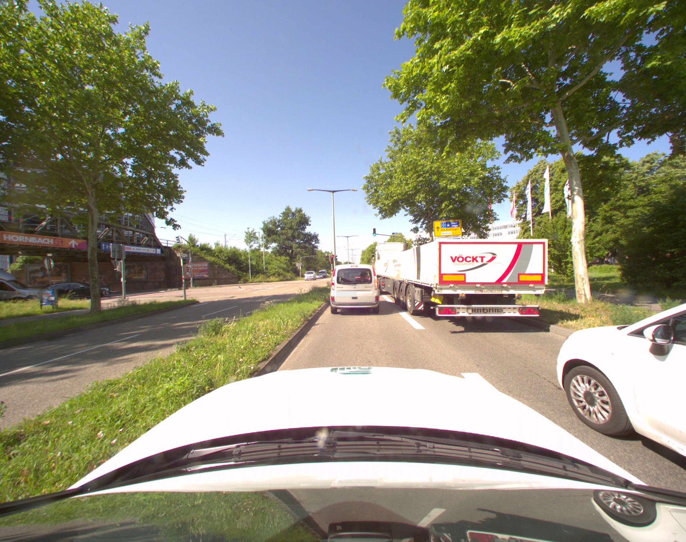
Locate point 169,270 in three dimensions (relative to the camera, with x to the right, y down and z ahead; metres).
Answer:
(-28.28, 0.18, 40.71)

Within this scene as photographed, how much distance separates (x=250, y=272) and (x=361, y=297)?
4353cm

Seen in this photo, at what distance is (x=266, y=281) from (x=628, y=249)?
47.3 meters

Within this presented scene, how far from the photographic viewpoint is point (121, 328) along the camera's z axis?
29.3ft

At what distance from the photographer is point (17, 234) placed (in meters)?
22.9

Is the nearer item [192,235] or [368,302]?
[368,302]

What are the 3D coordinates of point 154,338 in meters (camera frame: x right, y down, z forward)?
(-5.14, 1.82, 6.82)

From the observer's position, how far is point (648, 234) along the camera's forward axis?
11380 millimetres

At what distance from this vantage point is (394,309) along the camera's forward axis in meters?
10.1

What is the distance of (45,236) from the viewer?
2505cm

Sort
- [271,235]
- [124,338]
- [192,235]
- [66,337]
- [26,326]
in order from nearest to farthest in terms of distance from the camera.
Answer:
[124,338] < [66,337] < [26,326] < [192,235] < [271,235]

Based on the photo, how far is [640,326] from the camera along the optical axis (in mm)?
1885

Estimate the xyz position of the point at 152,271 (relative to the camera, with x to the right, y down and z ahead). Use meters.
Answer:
(-30.08, 0.34, 39.54)

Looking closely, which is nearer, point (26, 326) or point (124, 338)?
point (124, 338)

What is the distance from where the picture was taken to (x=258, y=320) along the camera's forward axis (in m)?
6.58

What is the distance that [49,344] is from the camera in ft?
22.9

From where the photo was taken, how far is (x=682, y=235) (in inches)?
397

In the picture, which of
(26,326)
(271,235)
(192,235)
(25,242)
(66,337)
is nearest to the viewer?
(66,337)

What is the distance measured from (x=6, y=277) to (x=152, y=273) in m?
19.8

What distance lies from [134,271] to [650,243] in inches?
2080

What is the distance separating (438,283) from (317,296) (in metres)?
7.17

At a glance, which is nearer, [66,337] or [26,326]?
[66,337]

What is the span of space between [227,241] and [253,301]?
70675mm
